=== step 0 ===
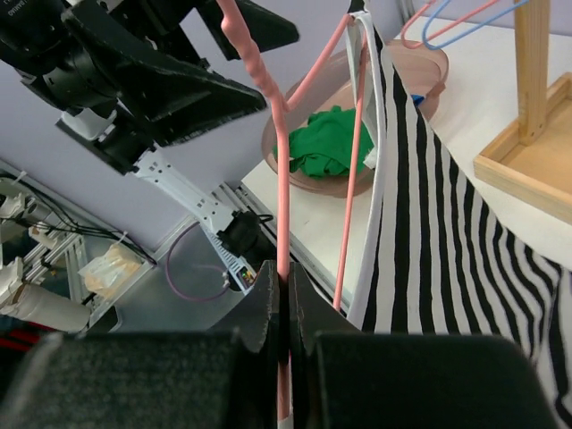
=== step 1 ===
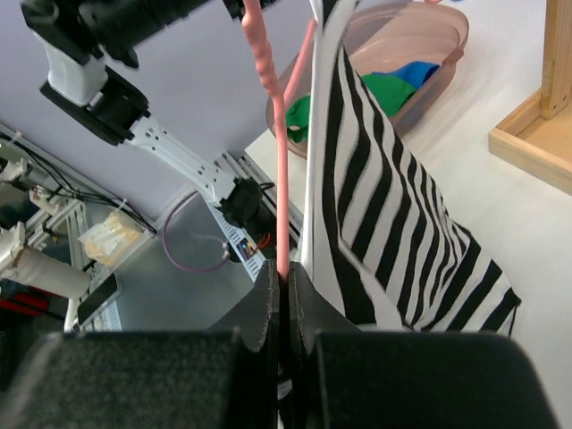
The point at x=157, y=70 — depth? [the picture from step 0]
214 mm
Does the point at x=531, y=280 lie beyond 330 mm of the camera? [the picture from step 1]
yes
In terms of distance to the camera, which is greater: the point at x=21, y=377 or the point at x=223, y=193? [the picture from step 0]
the point at x=223, y=193
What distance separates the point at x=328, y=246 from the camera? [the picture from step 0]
726 mm
